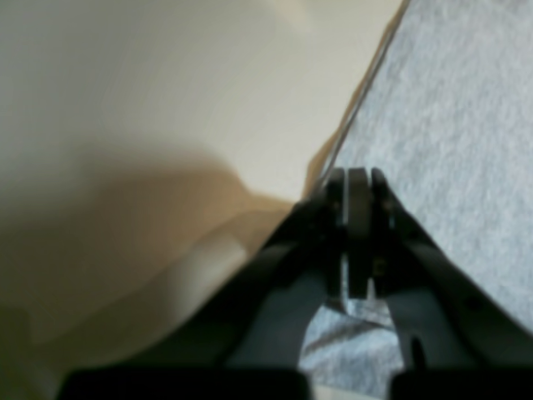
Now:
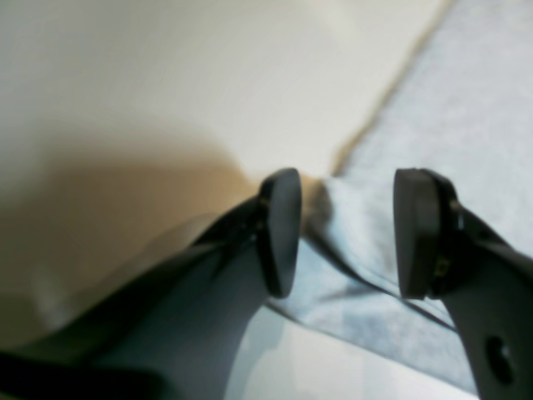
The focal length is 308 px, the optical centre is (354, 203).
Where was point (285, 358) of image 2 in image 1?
out of view
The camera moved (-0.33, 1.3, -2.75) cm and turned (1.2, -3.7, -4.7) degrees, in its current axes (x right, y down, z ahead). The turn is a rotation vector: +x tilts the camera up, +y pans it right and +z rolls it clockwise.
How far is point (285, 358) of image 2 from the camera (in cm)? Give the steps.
Same point in image 1: out of view, so can't triangulate
Estimated depth ≈ 14.0 cm
